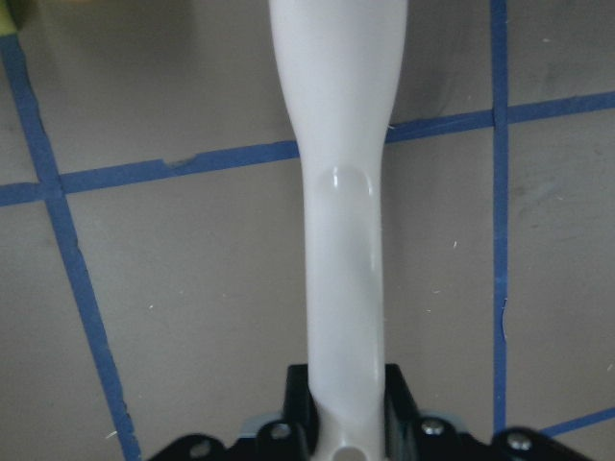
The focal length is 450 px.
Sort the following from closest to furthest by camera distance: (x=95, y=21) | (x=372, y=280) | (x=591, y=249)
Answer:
(x=372, y=280)
(x=95, y=21)
(x=591, y=249)

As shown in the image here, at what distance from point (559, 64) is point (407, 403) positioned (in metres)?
0.226

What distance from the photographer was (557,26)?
9.81 inches

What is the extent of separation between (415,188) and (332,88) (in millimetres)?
146

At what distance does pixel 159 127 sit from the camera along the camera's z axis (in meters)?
0.221

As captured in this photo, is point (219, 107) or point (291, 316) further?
point (291, 316)

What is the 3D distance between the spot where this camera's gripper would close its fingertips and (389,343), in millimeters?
130

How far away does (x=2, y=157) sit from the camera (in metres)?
0.210

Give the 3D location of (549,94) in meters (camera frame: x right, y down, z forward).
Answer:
(0.140, -0.080, 0.260)

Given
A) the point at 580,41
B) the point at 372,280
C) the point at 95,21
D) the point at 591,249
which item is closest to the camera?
the point at 372,280

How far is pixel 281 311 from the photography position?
262 millimetres

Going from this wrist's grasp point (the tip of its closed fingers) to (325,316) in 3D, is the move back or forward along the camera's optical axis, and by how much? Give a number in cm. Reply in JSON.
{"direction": "back", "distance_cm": 2.8}

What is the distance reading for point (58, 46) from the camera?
20.3cm

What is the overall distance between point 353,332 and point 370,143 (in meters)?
0.055

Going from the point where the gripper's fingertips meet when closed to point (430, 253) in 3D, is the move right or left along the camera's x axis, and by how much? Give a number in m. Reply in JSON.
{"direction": "right", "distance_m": 0.062}

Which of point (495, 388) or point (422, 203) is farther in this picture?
point (495, 388)

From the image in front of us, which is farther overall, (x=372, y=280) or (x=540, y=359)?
(x=540, y=359)

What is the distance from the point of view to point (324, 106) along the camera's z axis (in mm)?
125

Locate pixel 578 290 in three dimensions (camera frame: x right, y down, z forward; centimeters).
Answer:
(18.4, 4.0, 30.4)

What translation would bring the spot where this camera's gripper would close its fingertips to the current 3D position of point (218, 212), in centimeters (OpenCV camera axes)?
(-6.0, -6.8, 7.8)

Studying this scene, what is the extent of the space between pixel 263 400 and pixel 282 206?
0.404ft

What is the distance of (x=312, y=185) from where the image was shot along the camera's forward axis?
133 millimetres

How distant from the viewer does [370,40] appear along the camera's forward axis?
12.2cm

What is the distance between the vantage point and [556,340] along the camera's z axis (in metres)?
0.312

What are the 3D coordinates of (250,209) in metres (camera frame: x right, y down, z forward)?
(-0.032, -0.012, 0.241)

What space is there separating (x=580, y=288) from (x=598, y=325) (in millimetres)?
36

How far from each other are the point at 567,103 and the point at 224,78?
0.200 meters
